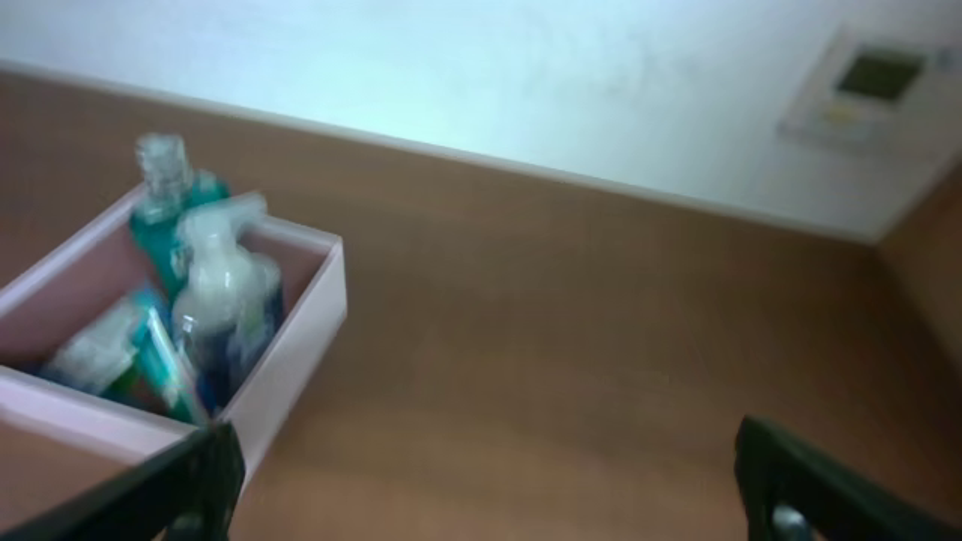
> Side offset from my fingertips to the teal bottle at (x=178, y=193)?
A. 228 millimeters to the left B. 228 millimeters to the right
A
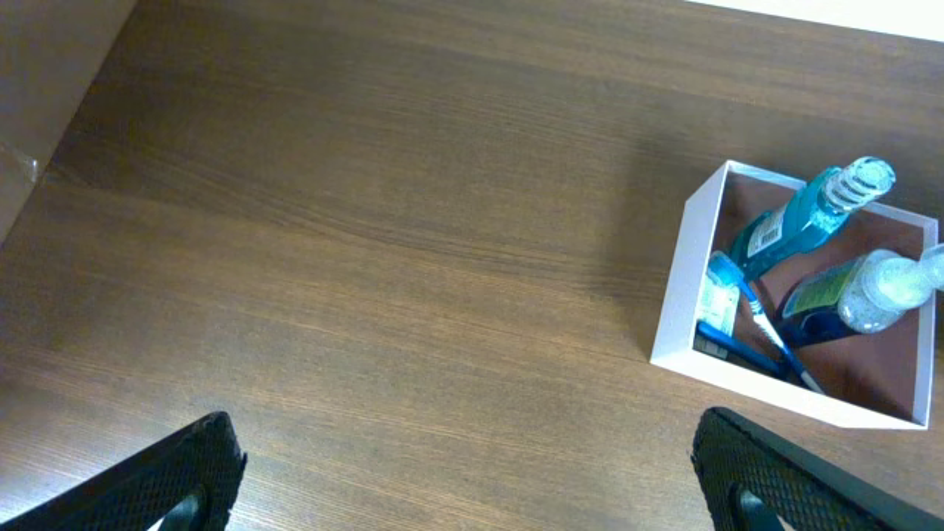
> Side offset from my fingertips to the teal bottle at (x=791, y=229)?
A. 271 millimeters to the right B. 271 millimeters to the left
A
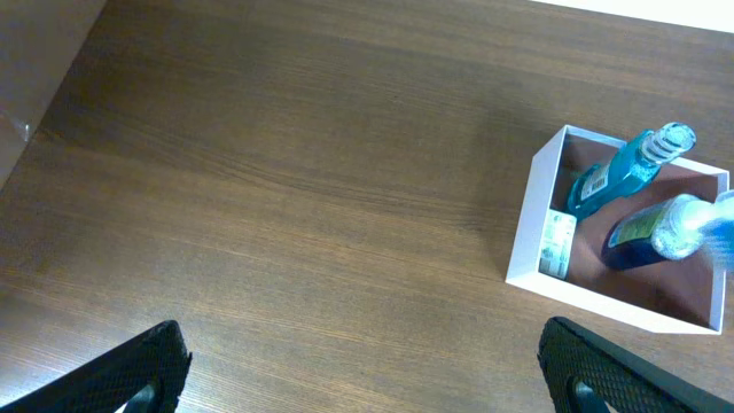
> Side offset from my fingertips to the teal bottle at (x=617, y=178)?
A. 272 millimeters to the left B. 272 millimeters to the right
B
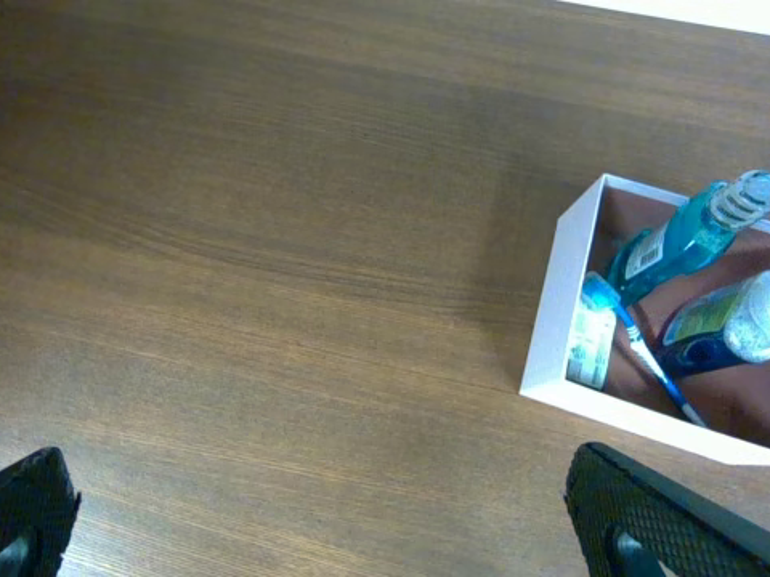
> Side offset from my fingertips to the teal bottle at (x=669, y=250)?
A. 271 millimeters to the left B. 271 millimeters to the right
B
